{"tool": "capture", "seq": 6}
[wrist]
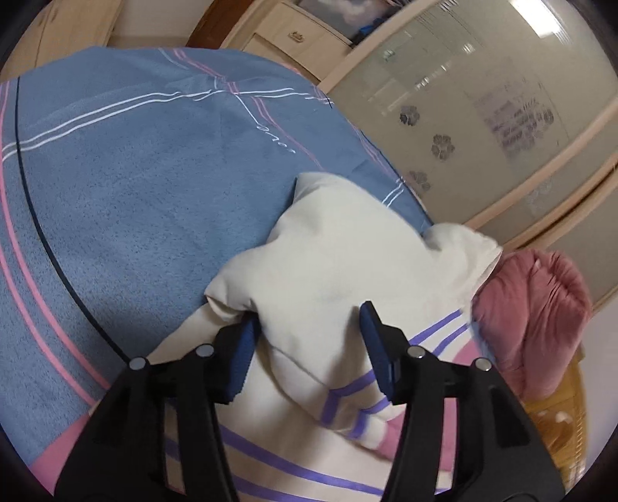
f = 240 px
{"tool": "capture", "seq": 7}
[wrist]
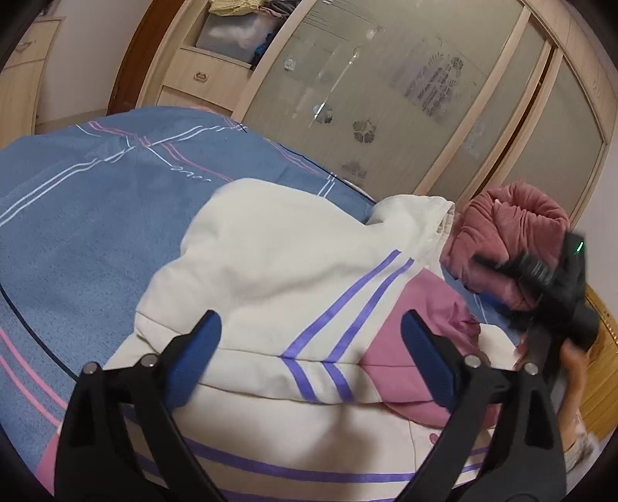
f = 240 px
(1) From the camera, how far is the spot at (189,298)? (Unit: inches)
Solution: 4.5in.
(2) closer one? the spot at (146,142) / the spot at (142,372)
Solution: The spot at (142,372).
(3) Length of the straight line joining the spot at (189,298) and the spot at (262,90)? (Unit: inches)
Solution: 32.6in.
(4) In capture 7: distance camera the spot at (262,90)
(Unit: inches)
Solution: 27.6in.
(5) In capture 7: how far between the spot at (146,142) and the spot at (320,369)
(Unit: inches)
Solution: 15.0in.
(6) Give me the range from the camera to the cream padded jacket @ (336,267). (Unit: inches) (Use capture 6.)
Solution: 5.3in.
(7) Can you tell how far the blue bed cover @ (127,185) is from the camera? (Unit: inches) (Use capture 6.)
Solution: 4.8in.
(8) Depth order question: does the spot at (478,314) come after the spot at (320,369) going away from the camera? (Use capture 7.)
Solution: Yes.
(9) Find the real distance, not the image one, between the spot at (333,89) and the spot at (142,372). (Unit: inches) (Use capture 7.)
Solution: 34.2in.
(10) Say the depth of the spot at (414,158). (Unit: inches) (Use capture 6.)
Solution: 28.9in.
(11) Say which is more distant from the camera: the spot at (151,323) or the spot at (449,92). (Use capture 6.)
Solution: The spot at (449,92).
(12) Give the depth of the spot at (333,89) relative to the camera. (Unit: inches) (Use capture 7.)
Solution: 27.0in.
